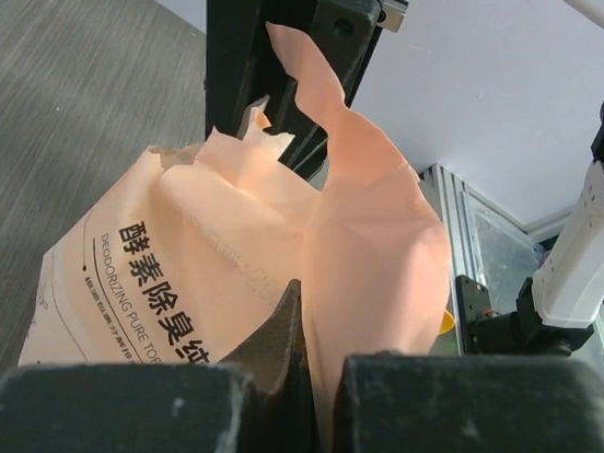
Prompt: In this picture, how far from the camera is the spot at (293, 149)? Spell it out.
Response: Twenty centimetres

Prompt: Give me the depth of the spot at (215, 189). Spell it out.
Response: Seventeen centimetres

Prompt: What distance separates the spot at (215, 189) from the spot at (77, 68)? Spell it out.
Response: Thirty centimetres

Prompt: How far is the spot at (57, 64) from where the picture was taken? Spell it out.
Response: Thirty-eight centimetres

Prompt: I'd like the distance from the camera to the spot at (132, 31). Spell it out.
Response: Forty-four centimetres

Prompt: Find the depth of the spot at (77, 68). Spell it out.
Response: Thirty-nine centimetres

Prompt: What distance separates the spot at (7, 215) from the camera? Spell it out.
Response: Thirty centimetres

Prompt: The spot at (163, 103) — depth? Spell it out.
Response: Forty-three centimetres

